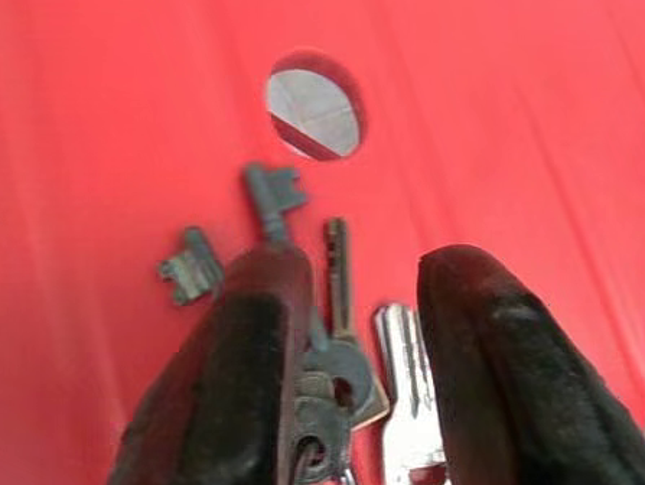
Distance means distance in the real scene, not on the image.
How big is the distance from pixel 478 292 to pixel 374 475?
0.074 metres

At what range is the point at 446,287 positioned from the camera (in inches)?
3.44

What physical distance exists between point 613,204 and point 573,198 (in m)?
0.017

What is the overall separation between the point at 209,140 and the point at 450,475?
0.088 m

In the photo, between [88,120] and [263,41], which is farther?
[263,41]

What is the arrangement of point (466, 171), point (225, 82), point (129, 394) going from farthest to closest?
point (466, 171) > point (225, 82) > point (129, 394)

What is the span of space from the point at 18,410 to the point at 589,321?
15.3 centimetres

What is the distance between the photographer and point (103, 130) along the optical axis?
12.5cm

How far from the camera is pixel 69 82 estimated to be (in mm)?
125

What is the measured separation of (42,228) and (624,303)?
0.543 ft

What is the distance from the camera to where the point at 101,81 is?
128 mm

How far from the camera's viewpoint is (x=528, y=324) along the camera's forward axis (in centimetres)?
6.8

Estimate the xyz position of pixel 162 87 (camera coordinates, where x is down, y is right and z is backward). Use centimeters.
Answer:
(-3.6, -3.7, -13.3)

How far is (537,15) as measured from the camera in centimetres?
19.0

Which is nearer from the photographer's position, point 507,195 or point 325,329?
point 325,329

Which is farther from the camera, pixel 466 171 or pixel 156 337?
pixel 466 171

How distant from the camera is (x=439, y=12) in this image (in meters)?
0.175

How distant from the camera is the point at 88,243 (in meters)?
0.119

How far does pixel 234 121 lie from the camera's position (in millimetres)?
139

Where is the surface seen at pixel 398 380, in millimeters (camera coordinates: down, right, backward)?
(33, 18, -139)

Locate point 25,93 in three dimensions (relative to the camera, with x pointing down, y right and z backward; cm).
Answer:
(-3.2, -6.3, -12.0)

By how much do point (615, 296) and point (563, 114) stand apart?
2.36 inches

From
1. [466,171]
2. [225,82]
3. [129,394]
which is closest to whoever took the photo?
[129,394]
